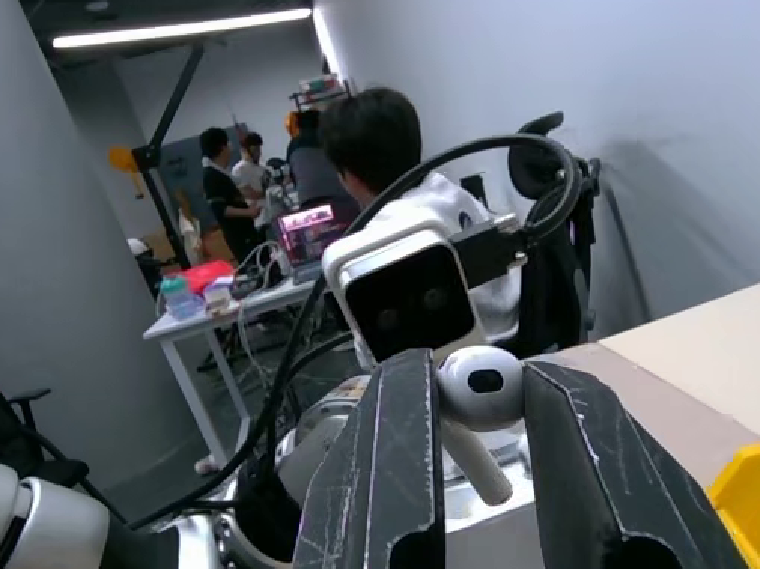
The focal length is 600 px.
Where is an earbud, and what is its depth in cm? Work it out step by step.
Pixel: (482, 378)
Edge pixels: (480, 346), (480, 431)
Size in pixels = 431 - 346 = 85 px
Physical size ~ 1.5 cm
Depth = focal length * physical size / size in pixels = 600 * 1.5 / 85 = 10.6 cm
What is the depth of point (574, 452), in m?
0.07
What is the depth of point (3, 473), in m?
0.27
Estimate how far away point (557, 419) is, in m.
0.08
